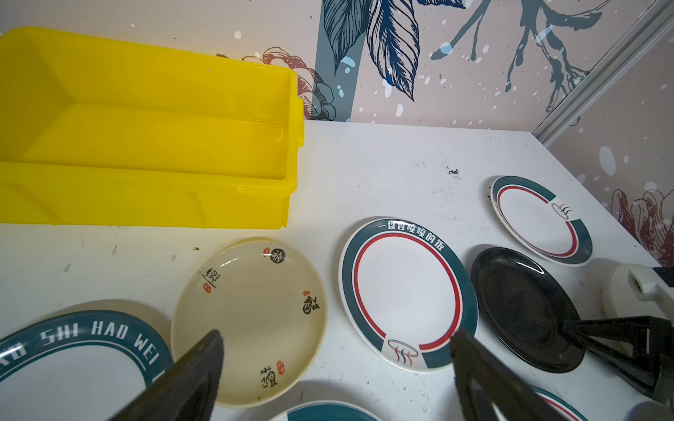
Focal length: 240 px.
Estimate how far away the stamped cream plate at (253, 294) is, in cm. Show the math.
Real size ~ 15.1 cm
Edge pixels: (202, 265), (302, 374)
Size in pixels = sqrt((302 - 202)**2 + (374 - 265)**2) = 148 px
Distance = focal length * real size / size in pixels = 240 * 15.1 / 148 = 24.5 cm
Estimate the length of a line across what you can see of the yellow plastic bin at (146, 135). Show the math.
Real size ~ 23.9 cm
Edge pixels: (148, 225), (152, 46)
Size in pixels = sqrt((152 - 148)**2 + (225 - 46)**2) = 179 px
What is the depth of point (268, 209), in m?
0.273
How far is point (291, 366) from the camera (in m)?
0.232
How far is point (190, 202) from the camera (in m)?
0.248
